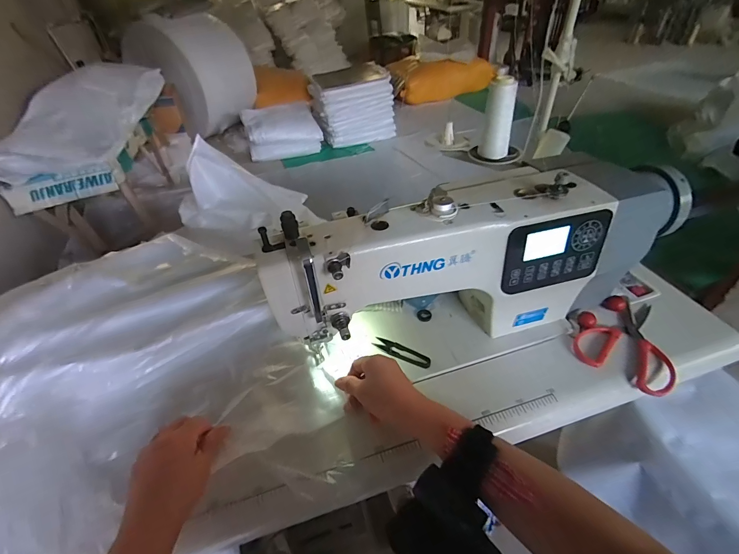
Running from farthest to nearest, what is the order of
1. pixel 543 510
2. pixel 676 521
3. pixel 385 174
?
pixel 385 174
pixel 676 521
pixel 543 510

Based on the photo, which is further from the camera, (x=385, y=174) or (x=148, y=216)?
(x=385, y=174)

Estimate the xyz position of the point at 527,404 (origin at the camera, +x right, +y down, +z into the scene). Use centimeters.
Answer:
(22.2, 17.9, 49.2)

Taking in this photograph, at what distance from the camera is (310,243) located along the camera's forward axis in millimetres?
405

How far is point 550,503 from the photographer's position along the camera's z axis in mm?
317

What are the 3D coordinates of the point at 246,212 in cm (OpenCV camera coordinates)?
(-41.4, -21.9, 118.4)

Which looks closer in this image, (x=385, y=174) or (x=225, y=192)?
(x=225, y=192)

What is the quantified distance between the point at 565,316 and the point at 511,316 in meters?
0.10

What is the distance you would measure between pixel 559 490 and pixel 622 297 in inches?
16.52

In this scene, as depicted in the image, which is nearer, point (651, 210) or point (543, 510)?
point (543, 510)

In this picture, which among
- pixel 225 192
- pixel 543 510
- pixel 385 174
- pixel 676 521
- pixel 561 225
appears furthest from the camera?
pixel 385 174

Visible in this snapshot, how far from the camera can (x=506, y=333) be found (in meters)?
0.58

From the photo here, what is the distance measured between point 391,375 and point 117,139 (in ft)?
7.35

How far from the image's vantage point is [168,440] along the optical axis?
1.226ft

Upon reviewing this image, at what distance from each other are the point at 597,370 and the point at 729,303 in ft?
3.98

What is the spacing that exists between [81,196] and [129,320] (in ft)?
5.33

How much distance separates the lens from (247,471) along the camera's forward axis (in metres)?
0.42

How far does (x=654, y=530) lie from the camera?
2.199 feet

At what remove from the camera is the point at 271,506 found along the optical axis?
418 mm

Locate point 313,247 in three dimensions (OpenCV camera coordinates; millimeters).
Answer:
(-64, -33, 400)

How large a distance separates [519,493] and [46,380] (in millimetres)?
614

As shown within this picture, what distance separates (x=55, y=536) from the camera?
375mm

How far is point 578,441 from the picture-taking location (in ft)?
2.54
